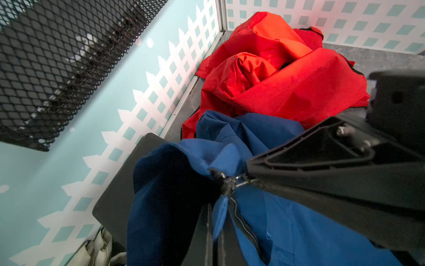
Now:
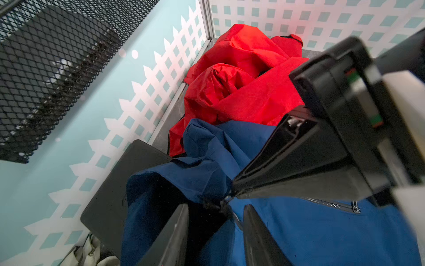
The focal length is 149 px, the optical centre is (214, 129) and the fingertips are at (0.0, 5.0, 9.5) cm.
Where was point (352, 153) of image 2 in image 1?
out of view
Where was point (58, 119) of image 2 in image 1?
[80, 103]
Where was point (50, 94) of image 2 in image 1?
[74, 74]
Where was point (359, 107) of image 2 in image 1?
out of view
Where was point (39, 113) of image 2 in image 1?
[62, 94]
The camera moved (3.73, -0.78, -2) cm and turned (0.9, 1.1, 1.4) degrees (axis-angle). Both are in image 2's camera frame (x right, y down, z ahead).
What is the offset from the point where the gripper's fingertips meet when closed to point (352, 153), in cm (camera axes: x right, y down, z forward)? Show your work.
Match in image 1: out of view, so can't triangulate
Depth by eye ~ 8.1 cm
Right of the camera = (x - centre x) * depth / focal length = (352 - 214) * 8.1 / 149 = 7.5 cm
Down from the camera = (y - centre y) * depth / focal length = (153 - 129) * 8.1 / 149 = 1.3 cm
From the fingertips = (right, down, depth) - fingertips = (7.5, 1.3, 8.1) - (0.0, 5.0, 9.5) = (7.5, -3.7, -1.4) cm
Would the fingertips close on that exact spot? no
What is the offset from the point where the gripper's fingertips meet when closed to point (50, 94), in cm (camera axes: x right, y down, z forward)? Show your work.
Match in image 1: (74, 74)
Lens distortion: small
Without the rotation = (74, 74) rotated by (-0.9, -1.1, -1.4) degrees = (68, 79)
Shift in x = 68 - 50 = 18 px
Pixels from centre = 68 - 214 = -146 px
Depth = (focal length * move right - pixels from centre * move ahead) / shift = (149 * 3.73 - (-146) * (-2)) / 18 = (555.77 - 292) / 18 = 263.77 / 18 = 14.7 cm
Right of the camera ~ -16.2 cm
Down from the camera ~ -3.2 cm
From the fingertips = (right, down, depth) - fingertips = (-16.2, -3.2, 14.7) - (0.0, 5.0, 9.5) = (-16.2, -8.2, 5.2) cm
Would the fingertips close on that exact spot? no
